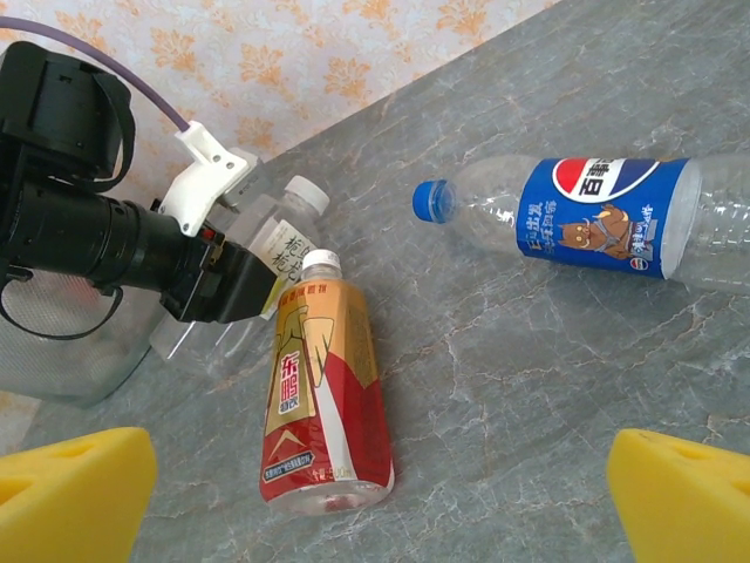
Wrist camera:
How far forward must the end effector still travel before its fingertips come level with the white-labelled bottle located at (279, 241)? -> 289 mm
Where does the white-labelled bottle located at (279, 241) sit laterally compared with the fingertips? -> left 84 mm
